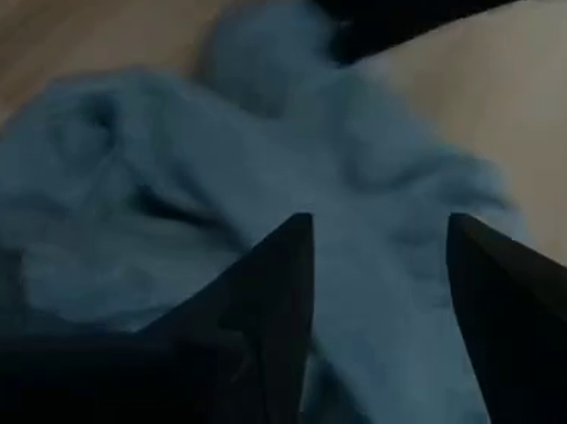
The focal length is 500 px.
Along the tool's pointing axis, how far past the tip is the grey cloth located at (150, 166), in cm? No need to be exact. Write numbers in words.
Six centimetres.
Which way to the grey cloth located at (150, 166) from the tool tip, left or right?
Left.
